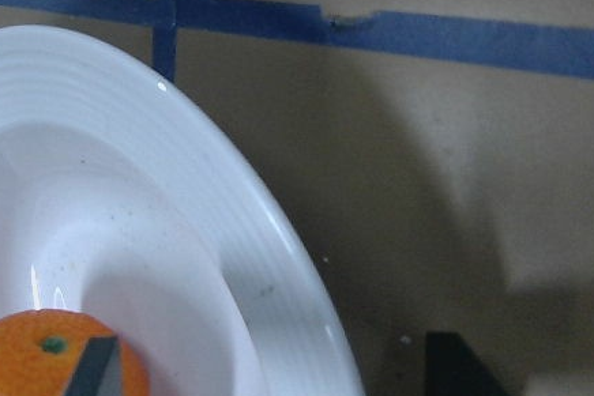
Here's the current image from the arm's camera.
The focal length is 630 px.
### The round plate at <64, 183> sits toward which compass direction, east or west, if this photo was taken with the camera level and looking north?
west

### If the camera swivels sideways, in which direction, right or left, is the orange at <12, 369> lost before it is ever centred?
right

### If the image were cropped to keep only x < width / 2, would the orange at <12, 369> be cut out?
no

